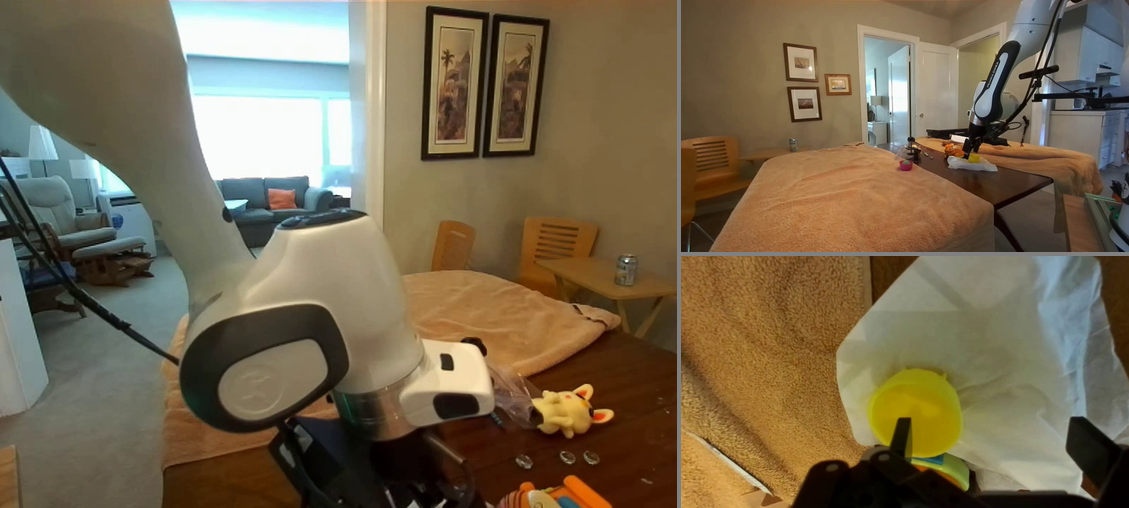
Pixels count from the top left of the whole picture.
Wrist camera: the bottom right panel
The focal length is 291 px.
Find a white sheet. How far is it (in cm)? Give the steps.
Pixel: (990, 343)
Opposite edges: (837, 369), (1123, 369)
Apparent size = 1123 − 837 = 286 px
Actual size ≈ 17.6 cm
Depth = focal length × actual size ÷ apparent size = 291 × 17.6 ÷ 286 = 17.9 cm
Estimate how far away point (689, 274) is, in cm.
18.0
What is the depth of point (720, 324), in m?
0.198
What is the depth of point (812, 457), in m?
0.265
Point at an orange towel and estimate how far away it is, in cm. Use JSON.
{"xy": [780, 343], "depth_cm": 20.0}
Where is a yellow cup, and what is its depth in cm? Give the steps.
Pixel: (918, 414)
Opposite edges: (873, 393), (961, 430)
Apparent size = √((961 − 873)² + (430 − 393)²) = 95 px
Actual size ≈ 6.0 cm
Depth = focal length × actual size ÷ apparent size = 291 × 6.0 ÷ 95 = 18.4 cm
